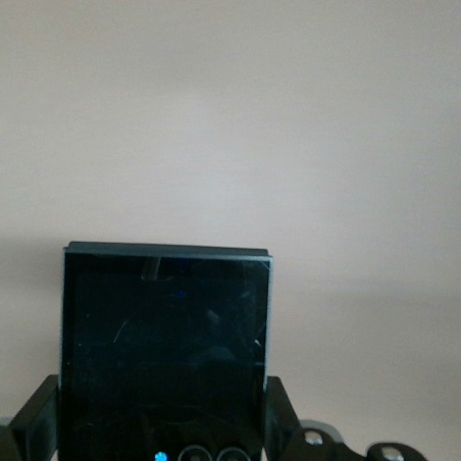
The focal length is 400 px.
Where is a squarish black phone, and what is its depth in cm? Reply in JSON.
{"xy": [163, 344], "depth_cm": 13.2}
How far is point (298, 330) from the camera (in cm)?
29.0
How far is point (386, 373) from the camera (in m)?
0.295
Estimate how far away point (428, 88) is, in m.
0.286
